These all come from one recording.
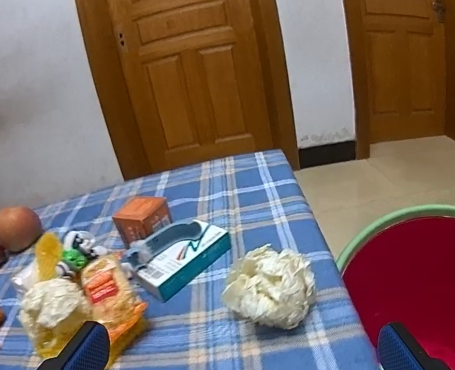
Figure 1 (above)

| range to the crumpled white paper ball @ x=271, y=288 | 0.2 m |
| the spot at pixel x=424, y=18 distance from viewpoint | 1.6 m |
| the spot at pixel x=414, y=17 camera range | 1.6 m |
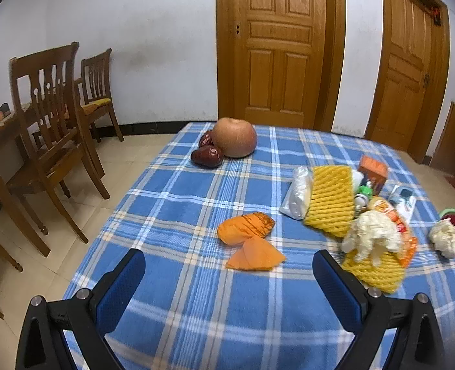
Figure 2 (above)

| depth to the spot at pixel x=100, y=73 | 1.3 m |
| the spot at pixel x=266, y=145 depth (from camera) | 0.4 m |
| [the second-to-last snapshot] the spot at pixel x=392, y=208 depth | 1.3 m |
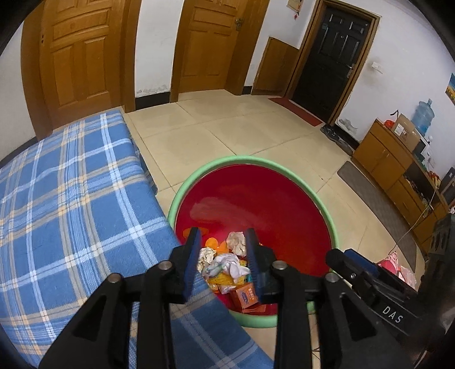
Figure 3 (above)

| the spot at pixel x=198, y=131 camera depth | 1.3 m |
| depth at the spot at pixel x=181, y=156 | 1.1 m |
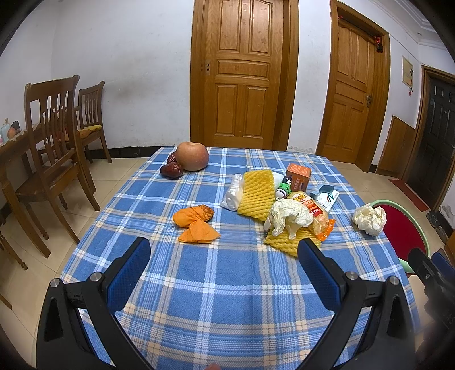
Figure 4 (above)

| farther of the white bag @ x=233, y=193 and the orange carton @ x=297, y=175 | the orange carton |
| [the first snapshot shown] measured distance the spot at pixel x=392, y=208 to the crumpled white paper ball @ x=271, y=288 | 1.3 m |
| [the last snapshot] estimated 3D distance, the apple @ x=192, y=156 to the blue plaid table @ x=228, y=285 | 0.3 m |
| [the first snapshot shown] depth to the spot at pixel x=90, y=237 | 0.3 m |
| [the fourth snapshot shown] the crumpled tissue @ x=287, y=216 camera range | 0.2 m |
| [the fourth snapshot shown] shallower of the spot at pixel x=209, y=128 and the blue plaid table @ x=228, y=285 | the blue plaid table @ x=228, y=285 |
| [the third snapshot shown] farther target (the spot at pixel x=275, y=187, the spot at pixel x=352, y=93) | the spot at pixel x=352, y=93 |
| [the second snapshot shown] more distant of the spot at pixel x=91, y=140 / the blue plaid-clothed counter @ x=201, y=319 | the spot at pixel x=91, y=140 |
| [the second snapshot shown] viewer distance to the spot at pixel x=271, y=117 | 1.8 m |
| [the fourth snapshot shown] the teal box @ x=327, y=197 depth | 0.3 m |
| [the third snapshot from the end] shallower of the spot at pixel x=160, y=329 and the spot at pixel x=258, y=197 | the spot at pixel x=160, y=329 |
